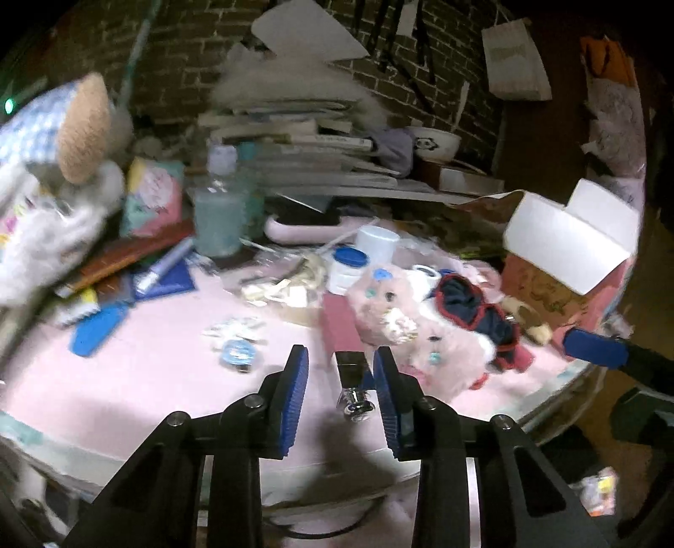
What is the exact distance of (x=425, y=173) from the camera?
409mm

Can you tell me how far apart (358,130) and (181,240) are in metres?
0.40

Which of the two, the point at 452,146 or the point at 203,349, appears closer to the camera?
the point at 203,349

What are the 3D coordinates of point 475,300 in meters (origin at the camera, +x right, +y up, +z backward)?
(0.100, -0.009, -0.167)

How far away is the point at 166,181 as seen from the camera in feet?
0.72

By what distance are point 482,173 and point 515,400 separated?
47.4 cm

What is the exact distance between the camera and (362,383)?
0.389 feet

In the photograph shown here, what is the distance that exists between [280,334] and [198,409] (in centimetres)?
7.3

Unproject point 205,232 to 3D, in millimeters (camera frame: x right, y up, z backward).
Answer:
(-121, 51, -214)

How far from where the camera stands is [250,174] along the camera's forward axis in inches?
10.30

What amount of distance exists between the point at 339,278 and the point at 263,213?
14.7cm

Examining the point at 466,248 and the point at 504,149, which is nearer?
the point at 466,248

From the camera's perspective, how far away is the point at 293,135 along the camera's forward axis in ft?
1.09

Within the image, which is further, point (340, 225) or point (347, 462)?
point (340, 225)

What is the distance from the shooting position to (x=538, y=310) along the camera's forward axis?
22.3 cm

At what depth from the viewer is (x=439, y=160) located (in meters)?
0.40

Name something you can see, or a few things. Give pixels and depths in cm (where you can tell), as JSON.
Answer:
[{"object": "pink counter", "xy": [148, 380], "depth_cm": 10.3}, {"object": "small black-and-chrome clip", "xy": [354, 381], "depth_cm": 12.0}, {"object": "box", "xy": [559, 261]}]

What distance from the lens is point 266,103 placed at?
302 mm
